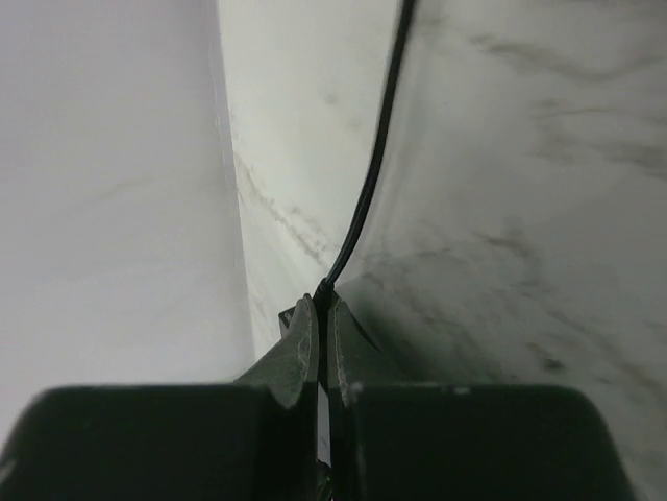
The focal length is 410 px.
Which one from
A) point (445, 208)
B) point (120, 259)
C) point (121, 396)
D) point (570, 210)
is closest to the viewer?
point (121, 396)

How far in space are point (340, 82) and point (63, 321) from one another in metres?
0.306

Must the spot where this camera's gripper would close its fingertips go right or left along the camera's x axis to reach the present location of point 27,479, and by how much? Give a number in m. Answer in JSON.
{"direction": "left", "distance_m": 0.021}

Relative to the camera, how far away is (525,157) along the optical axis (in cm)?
6.5

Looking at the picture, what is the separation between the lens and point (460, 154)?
7.8 cm

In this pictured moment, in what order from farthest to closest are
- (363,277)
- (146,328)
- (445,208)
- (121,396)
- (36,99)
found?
(146,328), (36,99), (363,277), (445,208), (121,396)

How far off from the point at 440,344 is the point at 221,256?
0.276 m

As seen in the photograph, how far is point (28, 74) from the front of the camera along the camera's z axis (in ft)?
0.552

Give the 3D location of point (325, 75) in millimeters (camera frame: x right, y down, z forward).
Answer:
(-2, -48, 112)

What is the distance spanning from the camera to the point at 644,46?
0.151 ft

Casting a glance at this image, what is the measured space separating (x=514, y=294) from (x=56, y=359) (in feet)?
1.276

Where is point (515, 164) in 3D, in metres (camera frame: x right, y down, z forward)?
(0.031, -0.014, 0.068)

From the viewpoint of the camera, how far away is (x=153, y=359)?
1.478ft

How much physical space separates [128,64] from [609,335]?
0.210 meters

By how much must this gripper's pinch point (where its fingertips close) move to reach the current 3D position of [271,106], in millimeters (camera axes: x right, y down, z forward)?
(-21, -76, 7)

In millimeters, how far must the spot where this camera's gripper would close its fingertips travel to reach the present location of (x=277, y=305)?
145

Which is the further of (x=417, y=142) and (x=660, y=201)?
(x=417, y=142)

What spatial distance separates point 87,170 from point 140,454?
230 millimetres

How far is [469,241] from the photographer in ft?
0.278

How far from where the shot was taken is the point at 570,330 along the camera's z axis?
0.229 feet

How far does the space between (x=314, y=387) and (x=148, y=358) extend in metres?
0.424

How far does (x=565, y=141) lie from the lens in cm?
5.8

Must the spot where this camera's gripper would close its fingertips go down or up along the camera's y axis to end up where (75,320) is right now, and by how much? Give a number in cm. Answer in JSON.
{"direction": "down", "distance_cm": 3.4}

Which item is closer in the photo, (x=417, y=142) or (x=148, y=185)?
(x=417, y=142)

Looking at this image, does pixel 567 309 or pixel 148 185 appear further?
pixel 148 185

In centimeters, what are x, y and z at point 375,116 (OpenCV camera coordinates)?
(1.1, -3.2, 9.8)

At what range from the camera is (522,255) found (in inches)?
2.89
